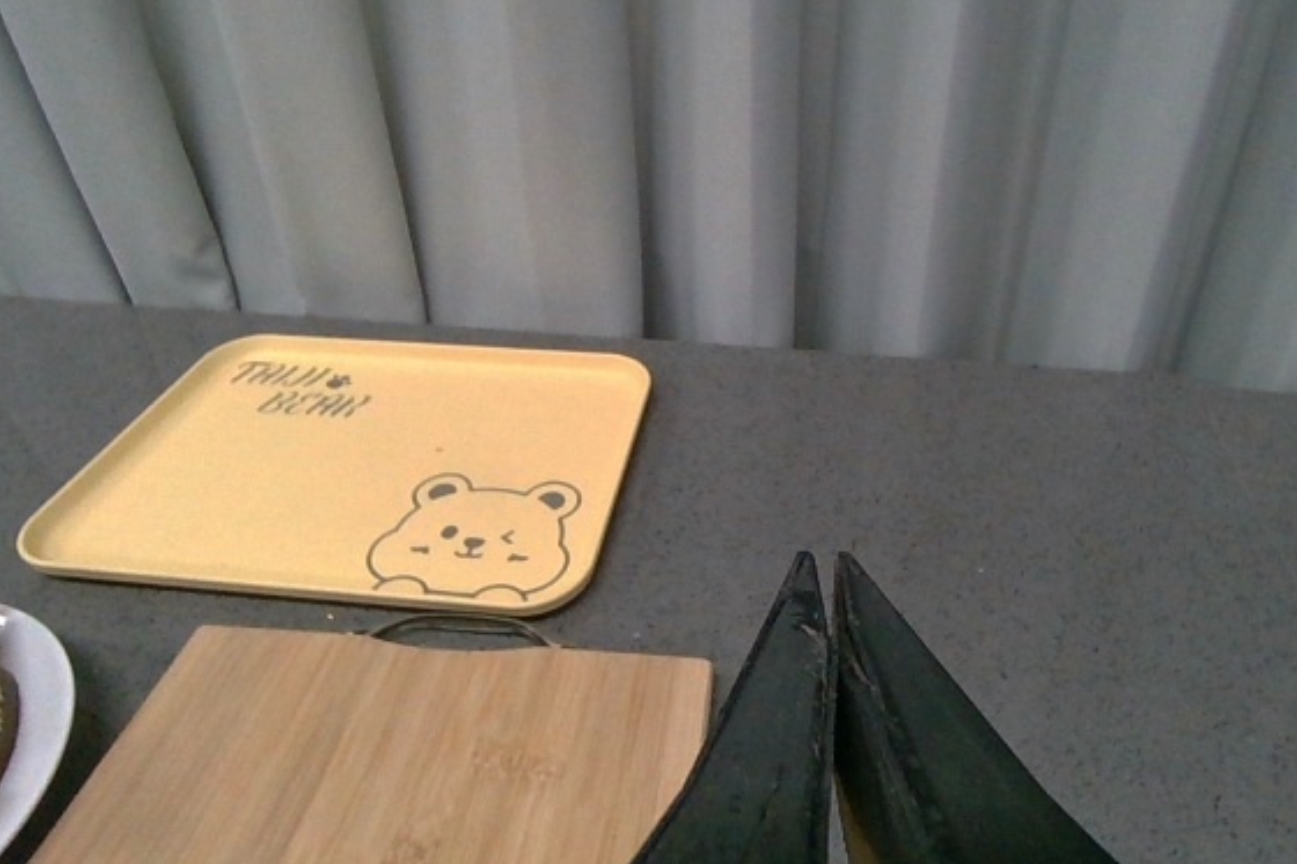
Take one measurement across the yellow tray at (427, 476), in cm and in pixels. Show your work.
Real size ≈ 30.6 cm
Opposite edges: (99, 454), (616, 487)
Size in the image = sqrt((616 - 99)^2 + (487 - 454)^2) = 518 px
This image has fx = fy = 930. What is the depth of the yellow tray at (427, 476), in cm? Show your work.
Depth = focal length * real size / size in the image = 930 * 30.6 / 518 = 54.9 cm
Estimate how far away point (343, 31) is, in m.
0.556
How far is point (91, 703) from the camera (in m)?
0.404
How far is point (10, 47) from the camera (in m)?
0.590
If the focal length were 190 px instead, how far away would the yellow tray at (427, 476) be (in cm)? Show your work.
Depth = focal length * real size / size in the image = 190 * 30.6 / 518 = 11.2 cm
